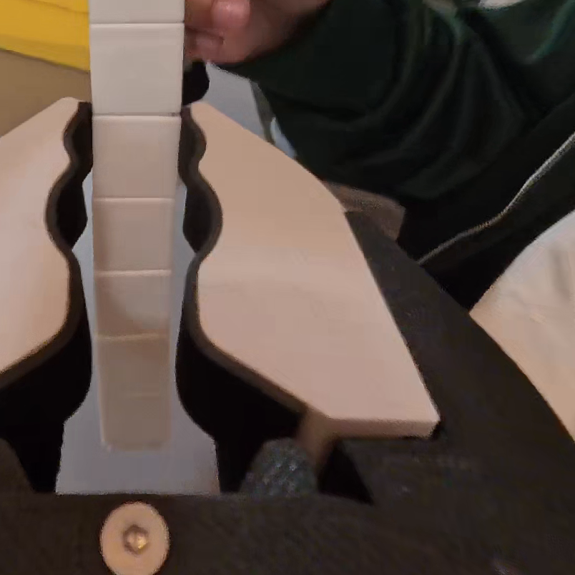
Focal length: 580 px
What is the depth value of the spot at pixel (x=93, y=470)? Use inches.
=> 8.8
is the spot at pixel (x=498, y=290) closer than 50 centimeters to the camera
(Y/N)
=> Y
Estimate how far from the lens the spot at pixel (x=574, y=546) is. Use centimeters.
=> 6.8
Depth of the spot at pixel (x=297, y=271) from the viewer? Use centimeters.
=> 8.6
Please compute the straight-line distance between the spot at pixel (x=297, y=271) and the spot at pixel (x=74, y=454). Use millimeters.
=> 174
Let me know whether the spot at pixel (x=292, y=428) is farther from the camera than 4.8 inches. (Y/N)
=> N
